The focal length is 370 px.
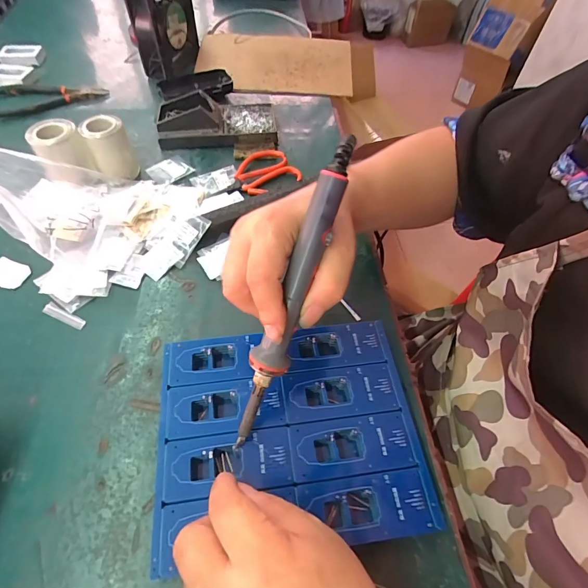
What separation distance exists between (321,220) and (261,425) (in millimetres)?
162

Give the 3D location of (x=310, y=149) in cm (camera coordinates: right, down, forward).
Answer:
(2.3, -20.1, 51.1)

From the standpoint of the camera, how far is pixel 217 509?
207 mm

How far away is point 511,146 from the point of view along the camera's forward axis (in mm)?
310

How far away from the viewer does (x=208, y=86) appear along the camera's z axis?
56.7 centimetres

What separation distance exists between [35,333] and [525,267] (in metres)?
0.41

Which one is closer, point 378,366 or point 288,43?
point 378,366

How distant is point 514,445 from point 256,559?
0.21m

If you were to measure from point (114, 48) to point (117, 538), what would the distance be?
0.78 m

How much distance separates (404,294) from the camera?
41.97 inches

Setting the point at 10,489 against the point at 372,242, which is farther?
the point at 372,242

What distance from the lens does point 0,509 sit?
0.26 m

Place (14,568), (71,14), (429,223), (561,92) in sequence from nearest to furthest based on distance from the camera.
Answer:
1. (14,568)
2. (561,92)
3. (429,223)
4. (71,14)

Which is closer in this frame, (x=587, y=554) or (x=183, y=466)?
(x=587, y=554)

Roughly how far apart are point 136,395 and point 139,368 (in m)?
0.02

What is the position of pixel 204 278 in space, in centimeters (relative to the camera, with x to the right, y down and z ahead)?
(-9.2, -1.6, 38.0)

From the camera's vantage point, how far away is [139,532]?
0.26 metres

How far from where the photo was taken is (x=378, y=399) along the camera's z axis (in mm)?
298

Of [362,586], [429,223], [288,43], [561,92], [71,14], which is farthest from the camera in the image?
[71,14]

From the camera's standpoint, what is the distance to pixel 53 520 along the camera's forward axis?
0.26 meters

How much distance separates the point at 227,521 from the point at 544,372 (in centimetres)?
21.9

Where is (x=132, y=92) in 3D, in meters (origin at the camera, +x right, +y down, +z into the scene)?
(-0.259, -0.323, 0.593)

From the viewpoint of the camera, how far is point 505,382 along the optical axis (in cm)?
29.7
